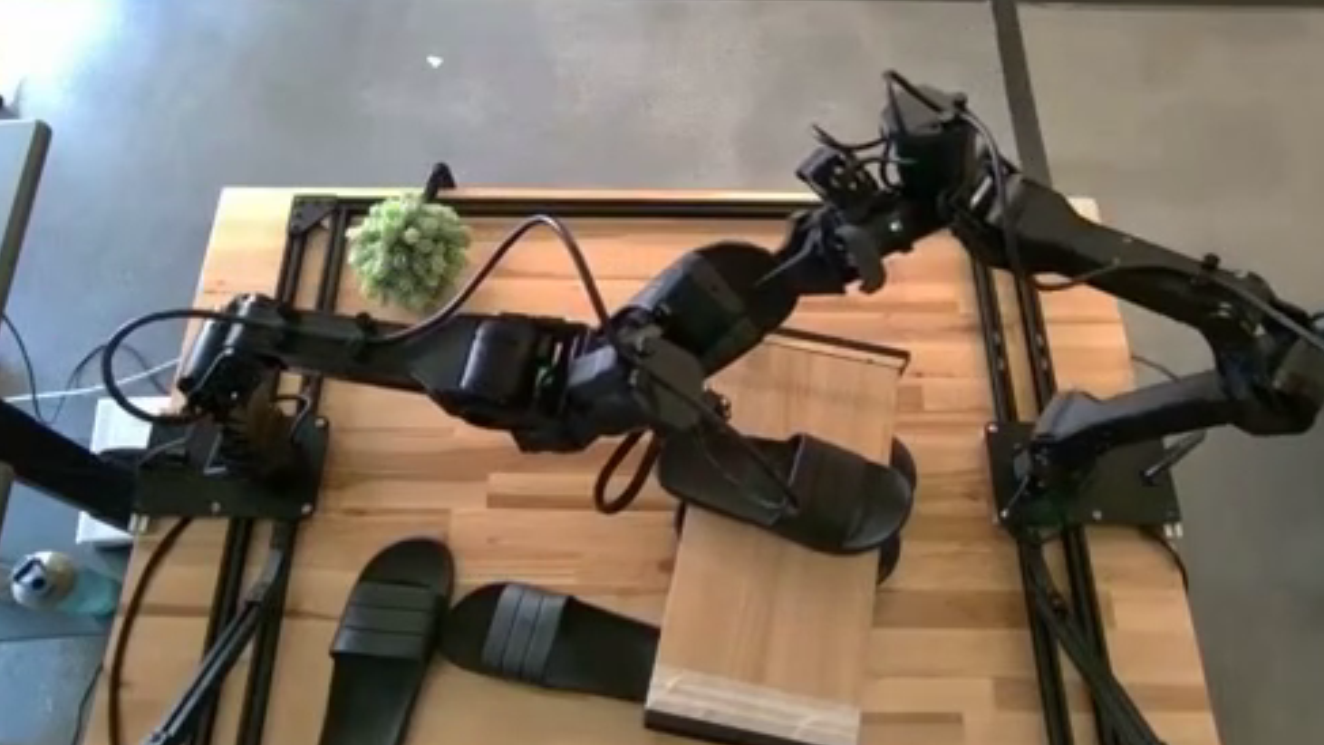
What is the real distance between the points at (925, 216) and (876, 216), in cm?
4.3
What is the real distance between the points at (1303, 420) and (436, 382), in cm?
65.9
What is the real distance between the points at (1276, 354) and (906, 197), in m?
0.31
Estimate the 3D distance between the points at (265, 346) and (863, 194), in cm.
49.9
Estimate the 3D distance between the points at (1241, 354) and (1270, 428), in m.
0.07
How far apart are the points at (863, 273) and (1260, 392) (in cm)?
31.1
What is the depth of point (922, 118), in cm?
70.4
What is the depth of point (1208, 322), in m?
0.66
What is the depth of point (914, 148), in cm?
70.5
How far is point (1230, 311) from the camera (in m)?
0.65
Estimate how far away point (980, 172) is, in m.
0.73
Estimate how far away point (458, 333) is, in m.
0.60
